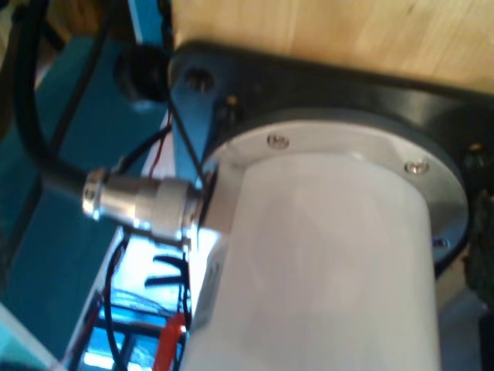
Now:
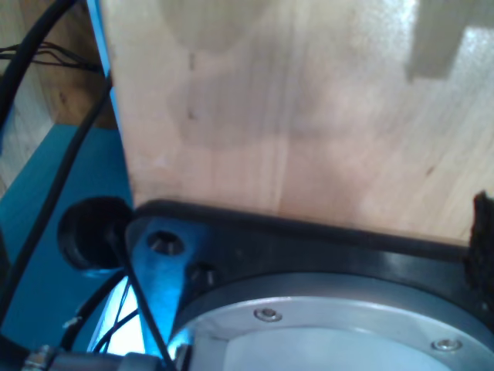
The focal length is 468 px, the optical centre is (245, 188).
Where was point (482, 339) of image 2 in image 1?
[445, 161]
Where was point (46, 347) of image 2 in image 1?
[104, 167]
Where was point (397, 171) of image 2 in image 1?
[385, 10]
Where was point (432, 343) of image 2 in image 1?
[405, 166]
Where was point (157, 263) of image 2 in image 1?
[191, 99]
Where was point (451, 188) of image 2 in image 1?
[427, 26]
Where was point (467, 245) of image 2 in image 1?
[438, 81]
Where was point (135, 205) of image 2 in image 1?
[176, 44]
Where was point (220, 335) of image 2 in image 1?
[239, 162]
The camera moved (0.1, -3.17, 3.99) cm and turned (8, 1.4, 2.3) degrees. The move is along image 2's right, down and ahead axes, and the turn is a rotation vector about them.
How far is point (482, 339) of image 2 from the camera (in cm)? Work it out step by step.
Match in image 1: (445, 161)
Lens distortion: small
Without the rotation = (445, 161) rotated by (-8, -1.4, -2.3) degrees = (432, 219)
Shift in y = 219 - 339 = -120 px
Pixels from centre = 219 - 188 = 31 px
Depth = (focal length × move down - pixels from centre × move ahead) / shift = (468 × (-3.17) - 31 × 3.99) / (-120) = (-1483.56 - 123.69) / (-120) = -1607.25 / (-120) = 13.4 cm
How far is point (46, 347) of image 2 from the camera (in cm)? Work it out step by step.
Match in image 1: (104, 167)
Lens distortion: small
Without the rotation = (104, 167) rotated by (-8, -1.4, -2.3) degrees = (91, 239)
Shift in y = 239 - 347 = -108 px
Pixels from centre = 239 - 188 = 51 px
Depth = (focal length × move down - pixels from centre × move ahead) / shift = (468 × (-3.17) - 51 × 3.99) / (-108) = (-1483.56 - 203.49) / (-108) = -1687.05 / (-108) = 15.6 cm
